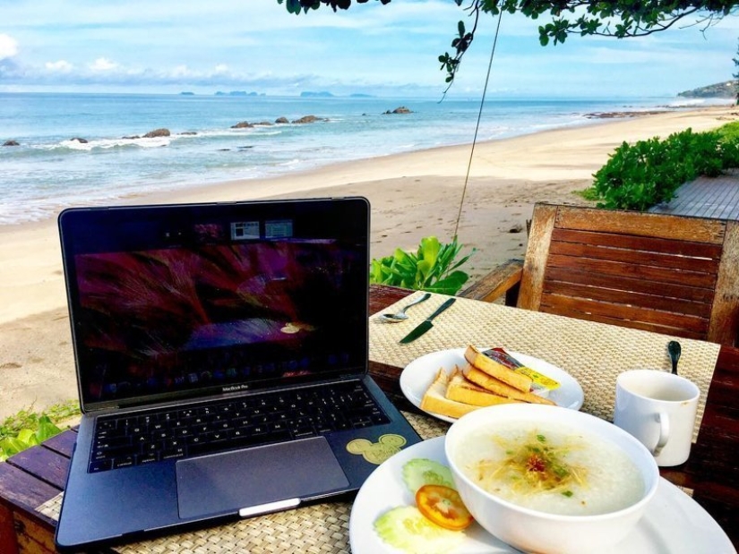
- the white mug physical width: 73 millimetres
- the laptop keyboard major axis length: 260 millimetres
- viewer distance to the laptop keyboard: 797 millimetres
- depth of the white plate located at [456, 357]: 943 millimetres
